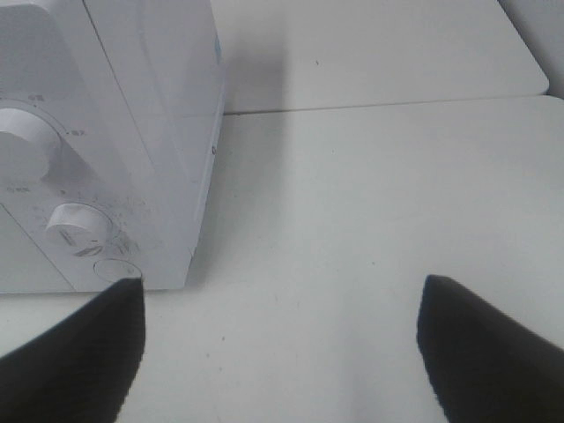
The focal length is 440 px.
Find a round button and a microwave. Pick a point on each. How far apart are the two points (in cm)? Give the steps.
Round button: at (30, 143), depth ~ 22.4 cm
Microwave: at (112, 84), depth ~ 24.4 cm
Difference across the image ~ 4.8 cm
Depth difference = 24.4 - 22.4 = 2.0 cm
Straight-line distance = sqrt(difference across the image**2 + depth difference**2) = sqrt(4.8**2 + 2.0**2) = 5.2 cm
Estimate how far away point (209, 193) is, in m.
0.45
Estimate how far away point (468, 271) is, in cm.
36.8
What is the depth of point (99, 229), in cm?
28.1
